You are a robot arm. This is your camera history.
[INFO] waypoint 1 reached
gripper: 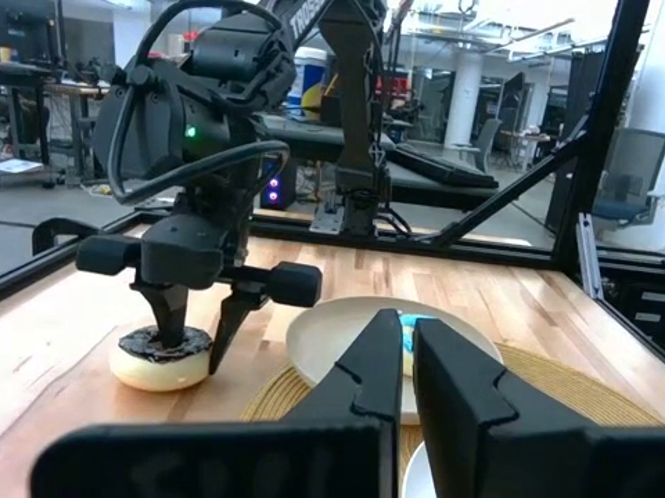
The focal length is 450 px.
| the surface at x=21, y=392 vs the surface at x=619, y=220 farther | the surface at x=619, y=220 |
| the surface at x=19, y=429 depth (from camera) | 32.0 cm |
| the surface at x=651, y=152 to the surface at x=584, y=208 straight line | 332.1 cm |
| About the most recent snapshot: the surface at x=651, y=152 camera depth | 324.8 cm |
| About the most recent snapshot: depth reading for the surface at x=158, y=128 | 27.2 cm |
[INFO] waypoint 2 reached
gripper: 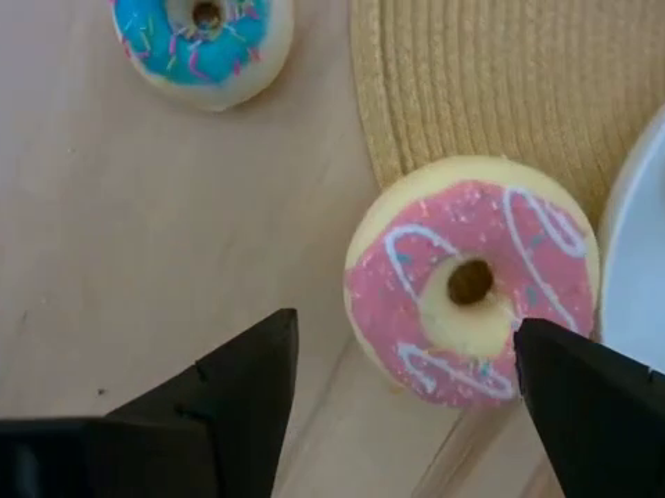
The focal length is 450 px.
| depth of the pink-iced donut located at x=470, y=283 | 14.9 cm |
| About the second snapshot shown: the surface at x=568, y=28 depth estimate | 13.8 cm |
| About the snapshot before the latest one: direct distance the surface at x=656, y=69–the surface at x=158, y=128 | 410.3 cm |
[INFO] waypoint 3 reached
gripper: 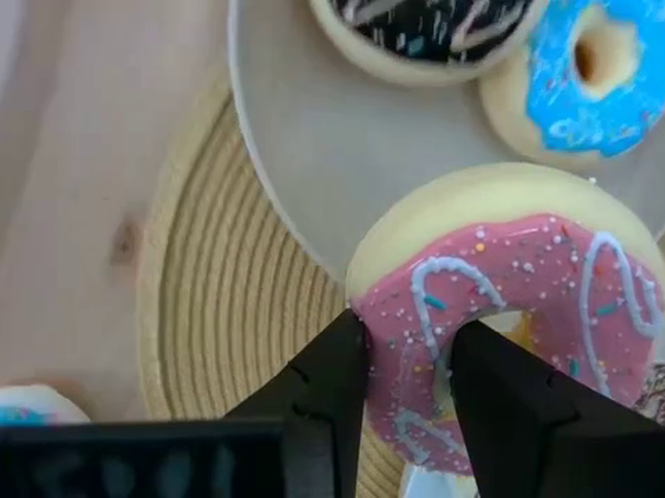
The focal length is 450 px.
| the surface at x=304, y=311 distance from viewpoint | 18.9 cm |
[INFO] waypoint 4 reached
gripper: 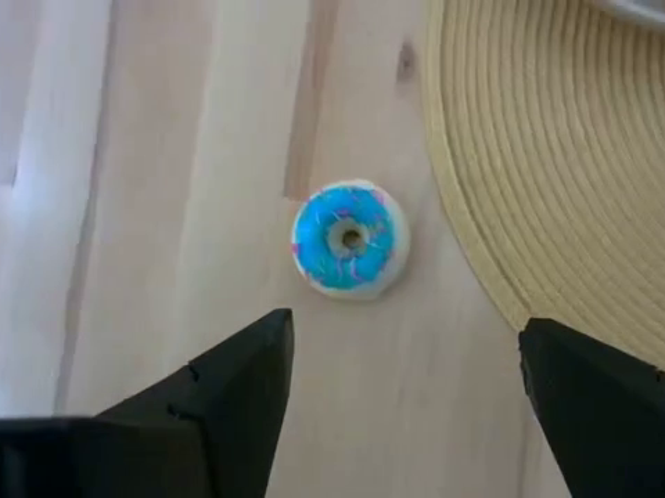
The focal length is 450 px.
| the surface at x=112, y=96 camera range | 21.7 cm |
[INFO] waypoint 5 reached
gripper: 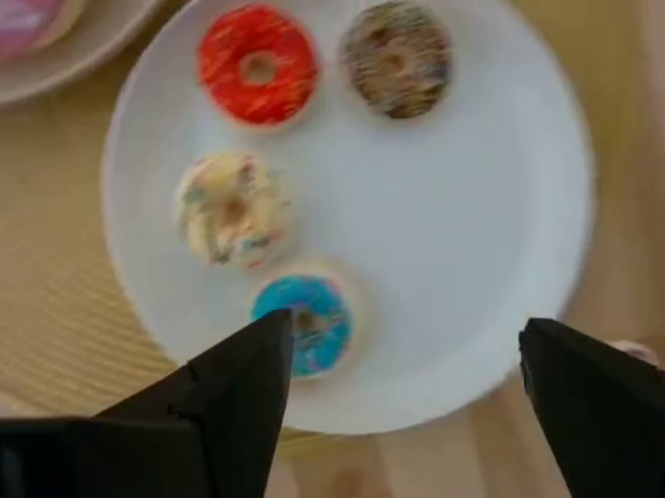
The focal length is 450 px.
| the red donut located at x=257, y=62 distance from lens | 17.6 cm |
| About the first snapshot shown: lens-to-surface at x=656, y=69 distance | 319.8 cm |
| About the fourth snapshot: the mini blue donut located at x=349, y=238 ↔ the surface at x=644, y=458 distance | 13.2 cm |
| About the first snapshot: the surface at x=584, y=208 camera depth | 72.0 cm |
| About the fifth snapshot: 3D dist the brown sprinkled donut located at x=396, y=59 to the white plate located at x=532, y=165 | 7.1 cm |
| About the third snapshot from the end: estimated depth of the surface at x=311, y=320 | 19.1 cm |
